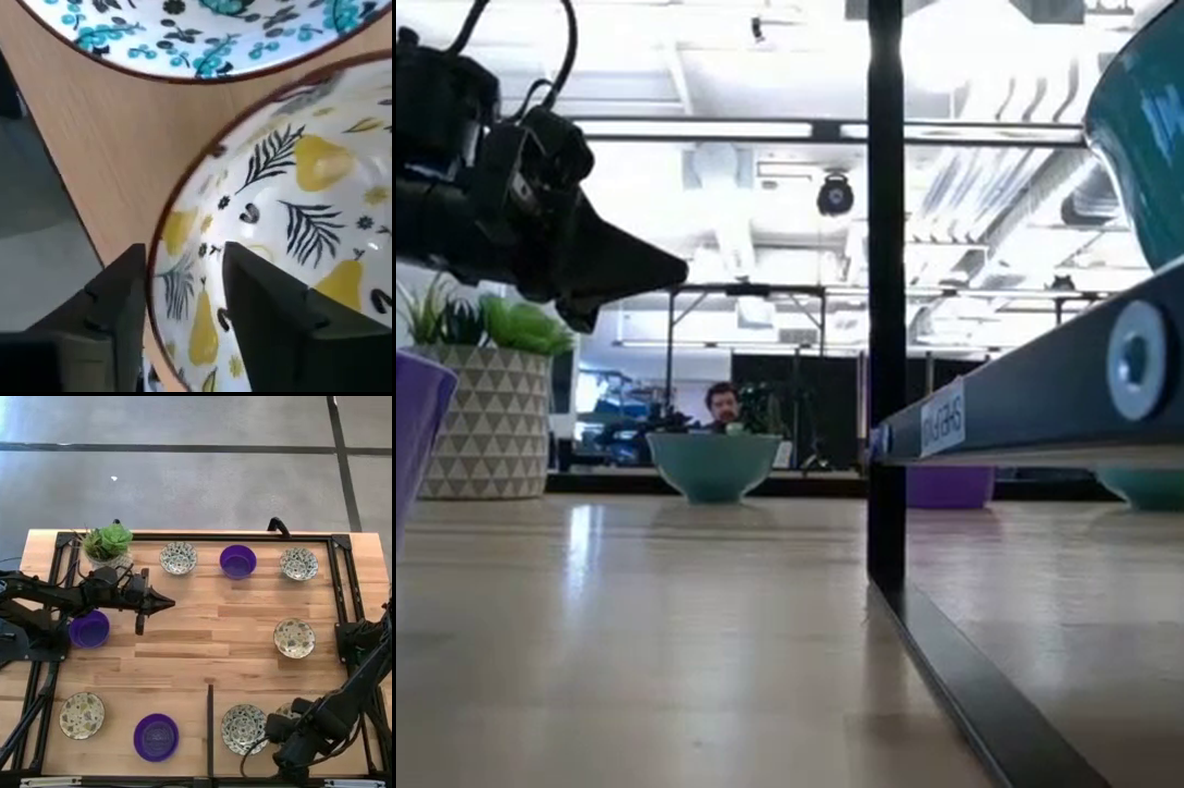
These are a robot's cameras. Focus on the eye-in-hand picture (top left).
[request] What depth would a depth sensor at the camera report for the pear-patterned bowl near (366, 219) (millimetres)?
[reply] 131 millimeters.
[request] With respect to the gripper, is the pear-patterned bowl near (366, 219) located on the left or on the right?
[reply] Right.
